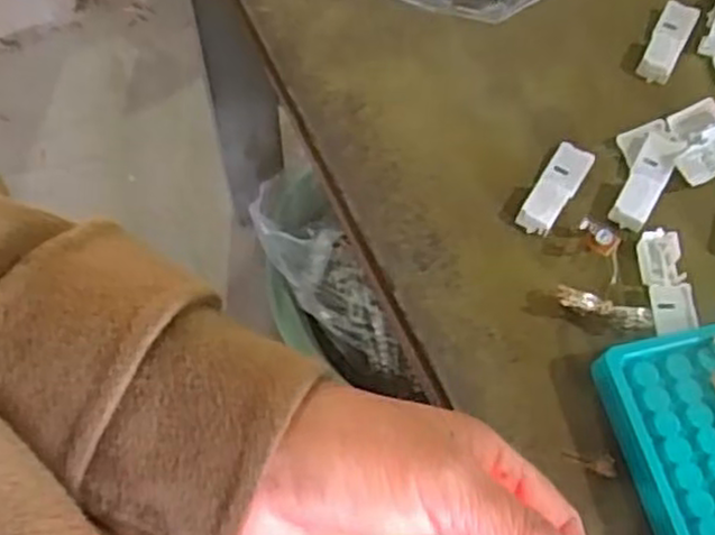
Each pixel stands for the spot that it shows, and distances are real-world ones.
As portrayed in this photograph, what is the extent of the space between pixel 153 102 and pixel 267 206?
0.409 meters

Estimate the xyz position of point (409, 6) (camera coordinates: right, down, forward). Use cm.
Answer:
(2.9, -14.7, 45.9)

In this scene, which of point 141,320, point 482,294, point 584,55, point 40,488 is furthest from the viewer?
point 584,55

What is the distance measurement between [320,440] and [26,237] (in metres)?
0.117

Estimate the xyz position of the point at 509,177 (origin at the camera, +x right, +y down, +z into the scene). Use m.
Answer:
(0.077, -0.046, 0.413)

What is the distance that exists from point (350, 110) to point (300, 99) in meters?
0.029

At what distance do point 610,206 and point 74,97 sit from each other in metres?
1.092

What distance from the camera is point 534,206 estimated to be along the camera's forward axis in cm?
39.5

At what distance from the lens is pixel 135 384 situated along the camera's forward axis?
241 mm

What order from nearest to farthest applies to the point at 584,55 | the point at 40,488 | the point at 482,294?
the point at 40,488 → the point at 482,294 → the point at 584,55

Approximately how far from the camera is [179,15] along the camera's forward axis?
1328 mm

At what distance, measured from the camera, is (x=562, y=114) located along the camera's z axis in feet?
1.419

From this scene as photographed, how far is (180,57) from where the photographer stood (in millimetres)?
1302

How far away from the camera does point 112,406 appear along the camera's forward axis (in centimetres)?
23.9

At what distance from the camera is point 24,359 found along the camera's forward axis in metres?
0.239

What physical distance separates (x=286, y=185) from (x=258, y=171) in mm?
87

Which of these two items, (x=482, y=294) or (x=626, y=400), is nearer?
(x=626, y=400)

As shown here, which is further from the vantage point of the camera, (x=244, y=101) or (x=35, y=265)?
(x=244, y=101)

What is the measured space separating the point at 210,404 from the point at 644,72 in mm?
323

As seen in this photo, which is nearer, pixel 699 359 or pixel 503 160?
pixel 699 359

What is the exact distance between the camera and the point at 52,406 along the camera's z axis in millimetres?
240

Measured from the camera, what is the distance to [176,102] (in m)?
1.290

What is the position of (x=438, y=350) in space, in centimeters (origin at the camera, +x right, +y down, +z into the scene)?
(3.7, 3.8, 37.4)
